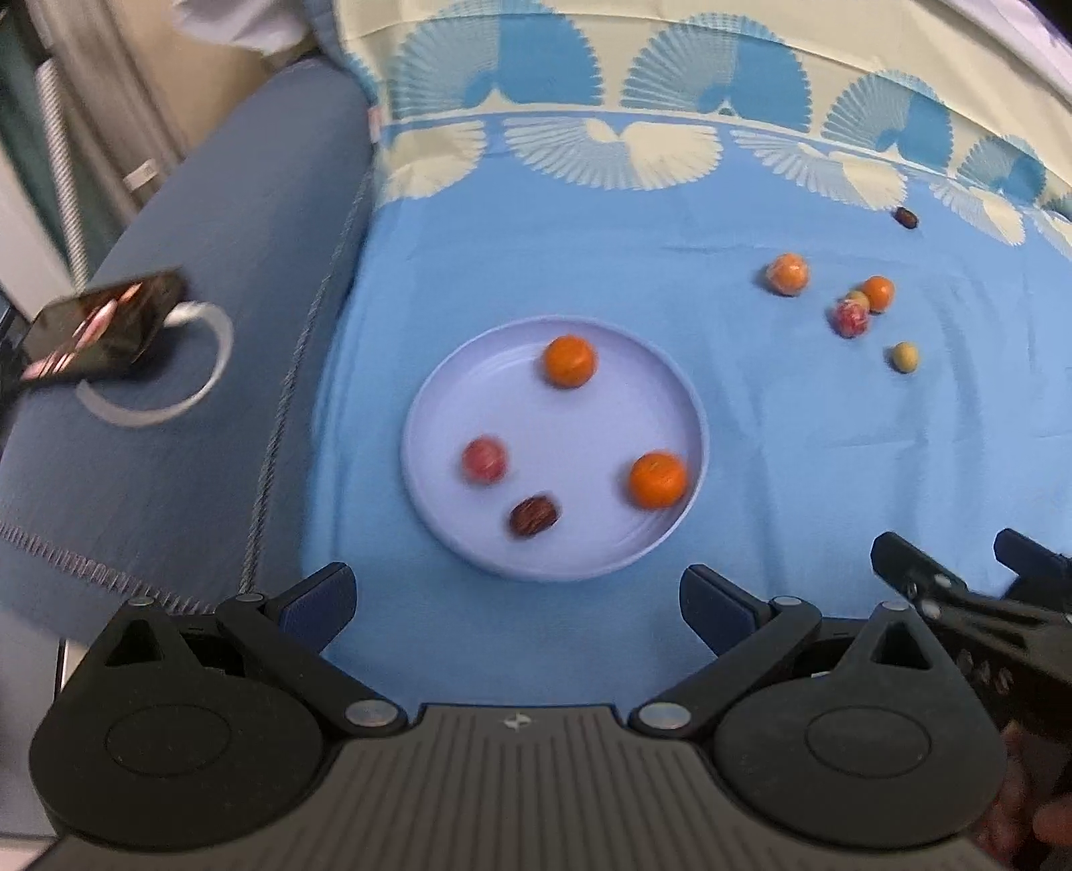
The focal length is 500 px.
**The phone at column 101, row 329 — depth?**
It's 21.5 cm away.

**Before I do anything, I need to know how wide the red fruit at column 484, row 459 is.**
3.0 cm or so.

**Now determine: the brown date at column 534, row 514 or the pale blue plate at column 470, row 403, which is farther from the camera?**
The pale blue plate is farther.

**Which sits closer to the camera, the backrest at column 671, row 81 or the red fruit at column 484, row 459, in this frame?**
The red fruit is nearer the lens.

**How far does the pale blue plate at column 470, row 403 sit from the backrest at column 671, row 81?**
Best guess: 51.0 cm.

